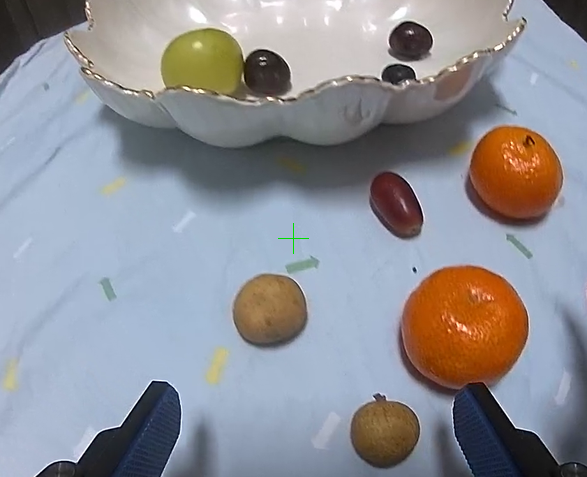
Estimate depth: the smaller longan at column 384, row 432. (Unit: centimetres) 12.3 cm.
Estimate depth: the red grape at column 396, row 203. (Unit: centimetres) 18.7 cm.
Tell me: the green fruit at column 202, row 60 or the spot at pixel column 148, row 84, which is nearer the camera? The green fruit at column 202, row 60.
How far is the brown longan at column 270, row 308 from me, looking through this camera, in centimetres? 15.2 cm.
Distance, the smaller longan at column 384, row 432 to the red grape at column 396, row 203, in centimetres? 10.1 cm.
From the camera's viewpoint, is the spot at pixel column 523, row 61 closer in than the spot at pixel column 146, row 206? Nope.
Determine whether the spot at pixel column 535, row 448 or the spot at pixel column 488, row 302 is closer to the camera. The spot at pixel column 535, row 448.
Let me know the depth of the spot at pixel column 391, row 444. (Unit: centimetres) 12.2 cm.
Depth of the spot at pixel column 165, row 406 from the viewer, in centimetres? 10.1 cm.
